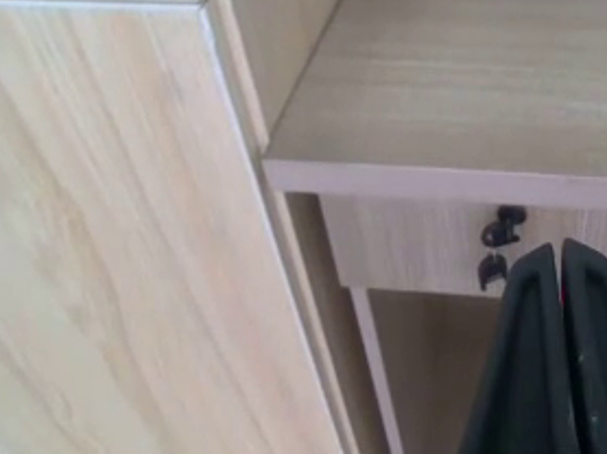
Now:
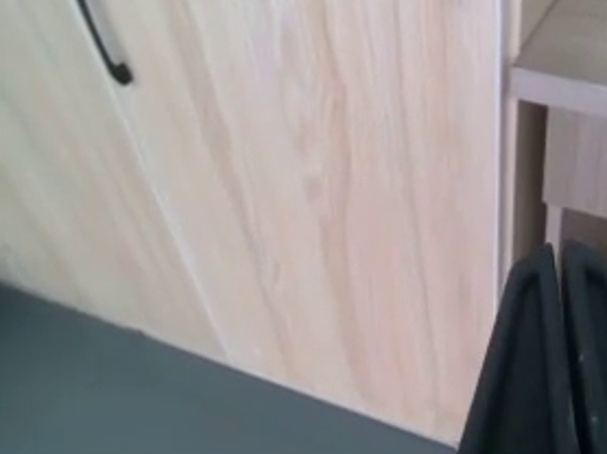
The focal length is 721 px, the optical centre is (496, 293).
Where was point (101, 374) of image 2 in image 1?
out of view
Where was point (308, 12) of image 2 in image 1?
[5, 132]
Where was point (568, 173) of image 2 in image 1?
[360, 255]
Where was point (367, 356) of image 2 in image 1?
out of view
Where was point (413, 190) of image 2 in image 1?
[194, 300]
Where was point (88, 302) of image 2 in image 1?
out of view
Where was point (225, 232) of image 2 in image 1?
out of view
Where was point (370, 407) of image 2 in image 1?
out of view
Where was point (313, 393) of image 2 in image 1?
out of view
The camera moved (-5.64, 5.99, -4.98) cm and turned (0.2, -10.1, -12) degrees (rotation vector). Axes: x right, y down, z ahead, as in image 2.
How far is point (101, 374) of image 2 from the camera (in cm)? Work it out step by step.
Same point in image 1: out of view, so can't triangulate
Depth ≈ 103.6 cm
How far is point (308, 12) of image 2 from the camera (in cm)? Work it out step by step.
Same point in image 1: (5, 132)
Lens distortion: too large to triangulate
Depth ≈ 53.4 cm
